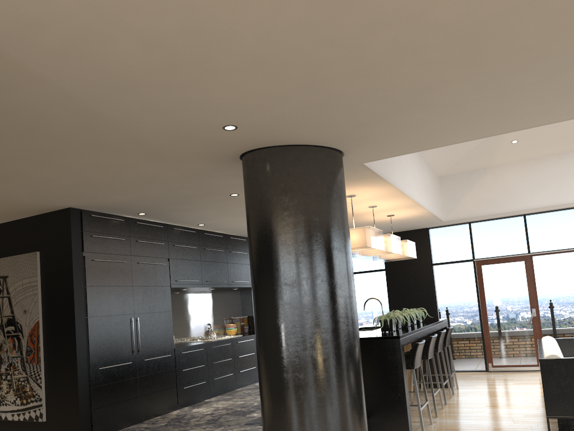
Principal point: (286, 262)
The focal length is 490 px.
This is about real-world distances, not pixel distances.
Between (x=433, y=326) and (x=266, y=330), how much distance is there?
11.9 feet

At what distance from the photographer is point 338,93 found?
305cm

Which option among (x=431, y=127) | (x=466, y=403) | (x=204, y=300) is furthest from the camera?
(x=204, y=300)

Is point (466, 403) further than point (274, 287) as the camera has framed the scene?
Yes

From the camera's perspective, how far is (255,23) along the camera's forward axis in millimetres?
2230

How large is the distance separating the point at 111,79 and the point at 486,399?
612 cm

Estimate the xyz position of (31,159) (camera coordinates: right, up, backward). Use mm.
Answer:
(-1955, 788, -3780)

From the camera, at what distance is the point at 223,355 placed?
7.63 m

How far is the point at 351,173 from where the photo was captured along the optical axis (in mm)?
4983

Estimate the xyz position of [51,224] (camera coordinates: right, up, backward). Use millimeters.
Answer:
(-2621, 425, -5515)

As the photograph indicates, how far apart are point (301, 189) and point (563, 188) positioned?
600 centimetres

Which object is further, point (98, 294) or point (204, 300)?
point (204, 300)

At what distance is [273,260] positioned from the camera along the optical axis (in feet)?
12.7

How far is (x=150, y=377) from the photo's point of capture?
6.17 meters

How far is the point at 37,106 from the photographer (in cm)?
289

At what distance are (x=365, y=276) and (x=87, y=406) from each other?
6173 mm

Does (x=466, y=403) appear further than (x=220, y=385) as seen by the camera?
No

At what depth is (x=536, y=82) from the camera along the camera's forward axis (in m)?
3.12

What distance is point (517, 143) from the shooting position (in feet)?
25.7

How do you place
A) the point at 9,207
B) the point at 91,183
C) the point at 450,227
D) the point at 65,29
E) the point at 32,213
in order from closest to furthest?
the point at 65,29 < the point at 91,183 < the point at 9,207 < the point at 32,213 < the point at 450,227

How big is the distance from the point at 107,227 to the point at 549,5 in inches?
193

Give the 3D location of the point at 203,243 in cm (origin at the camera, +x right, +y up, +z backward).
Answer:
(-127, 30, -750)

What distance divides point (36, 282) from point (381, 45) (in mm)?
4653
